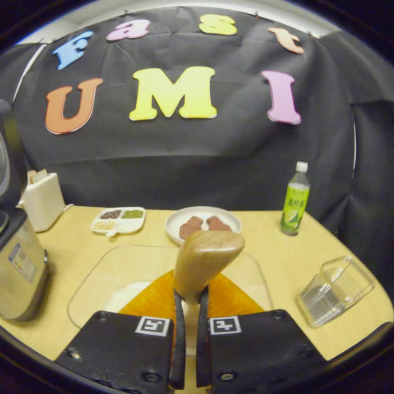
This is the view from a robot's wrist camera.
**Question:** Need depth of the table at x=320, y=241 from the camera. Measure in centimeters.
**Answer:** 39.9 centimetres

**Question:** Distance between the table at x=320, y=241 and the wooden spoon at x=206, y=262 please
Measure in centimeters.
**Answer:** 48.2 centimetres

**Question:** Distance from the point at x=137, y=136 to the cream chopstick holder at x=43, y=197, in centimeters?
**Answer:** 42.9 centimetres

**Question:** Report the point-to-point distance between the point at x=129, y=313 and the point at x=297, y=220. Measure in centimeters.
**Answer:** 46.5 centimetres

**Question:** The wooden spoon at x=206, y=262 — depth, in centimeters?
**Answer:** 8.4 centimetres

**Question:** Please tell me the depth of the cream chopstick holder at x=43, y=197 as seen from the camera. Measure in centimeters.
**Answer:** 38.3 centimetres

